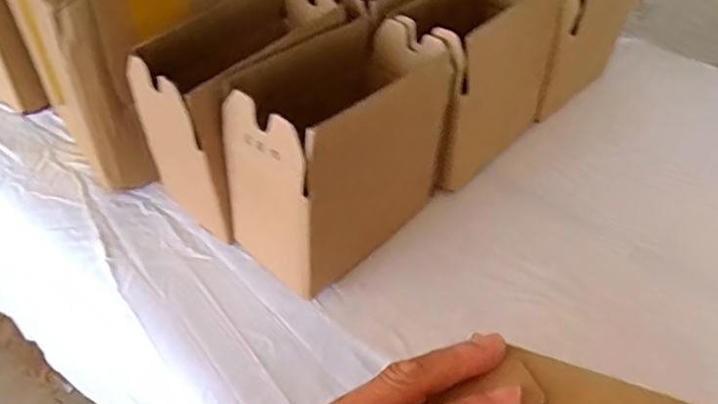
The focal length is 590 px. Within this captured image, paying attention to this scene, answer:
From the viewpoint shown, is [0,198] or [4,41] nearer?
[0,198]

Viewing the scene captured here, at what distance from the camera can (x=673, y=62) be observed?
2.696ft

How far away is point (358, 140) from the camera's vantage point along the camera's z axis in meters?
0.402

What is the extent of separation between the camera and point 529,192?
58.4 centimetres

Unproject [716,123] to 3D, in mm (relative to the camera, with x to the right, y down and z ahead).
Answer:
(422, -93, 693)

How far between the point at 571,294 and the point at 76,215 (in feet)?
1.499

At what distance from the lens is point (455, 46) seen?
0.481 metres

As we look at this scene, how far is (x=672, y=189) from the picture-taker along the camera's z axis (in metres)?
0.604

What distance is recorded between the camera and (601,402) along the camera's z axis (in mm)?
232

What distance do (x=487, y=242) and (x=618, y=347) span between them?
0.439 ft

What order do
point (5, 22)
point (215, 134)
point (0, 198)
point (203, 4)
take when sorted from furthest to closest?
1. point (5, 22)
2. point (0, 198)
3. point (203, 4)
4. point (215, 134)

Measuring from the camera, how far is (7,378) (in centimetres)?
111.5

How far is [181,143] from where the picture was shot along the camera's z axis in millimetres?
540

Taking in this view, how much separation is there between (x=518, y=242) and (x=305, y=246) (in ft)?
0.679

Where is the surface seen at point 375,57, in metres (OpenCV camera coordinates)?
(0.015, -0.135, 0.547)

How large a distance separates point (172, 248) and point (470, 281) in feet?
0.864

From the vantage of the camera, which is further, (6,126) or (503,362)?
(6,126)

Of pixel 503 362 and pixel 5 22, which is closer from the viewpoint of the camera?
pixel 503 362

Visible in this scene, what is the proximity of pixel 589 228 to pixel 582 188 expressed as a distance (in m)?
0.059

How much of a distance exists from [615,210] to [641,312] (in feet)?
0.427

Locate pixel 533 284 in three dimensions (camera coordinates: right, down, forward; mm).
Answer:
(147, 70, 494)

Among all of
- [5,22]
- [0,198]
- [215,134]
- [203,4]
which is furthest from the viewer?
[5,22]

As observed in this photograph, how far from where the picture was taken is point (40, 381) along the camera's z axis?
108.7 cm
